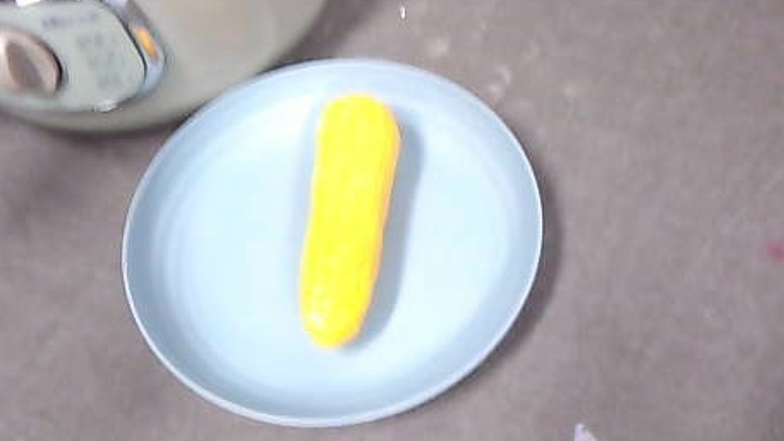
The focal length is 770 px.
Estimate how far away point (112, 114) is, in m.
0.40
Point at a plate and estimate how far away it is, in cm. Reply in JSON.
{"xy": [218, 213], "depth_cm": 40.4}
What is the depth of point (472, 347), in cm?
33.8
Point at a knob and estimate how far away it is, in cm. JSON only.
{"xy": [19, 60], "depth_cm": 36.2}
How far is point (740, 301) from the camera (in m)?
0.34
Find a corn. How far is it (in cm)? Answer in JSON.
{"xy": [359, 132], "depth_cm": 36.7}
